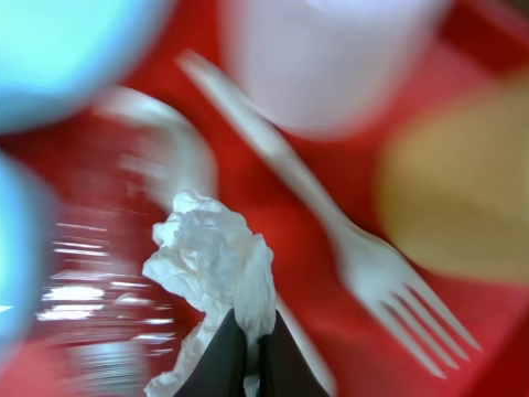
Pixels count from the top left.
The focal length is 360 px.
Left of the end effector or right of it, where's the red tray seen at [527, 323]?
(A) right
(B) left

A

How far must the end effector move forward until its tips are level with the red tray?
(A) 11 millimetres
(B) 43 millimetres
(C) 27 millimetres
(D) 17 millimetres

B

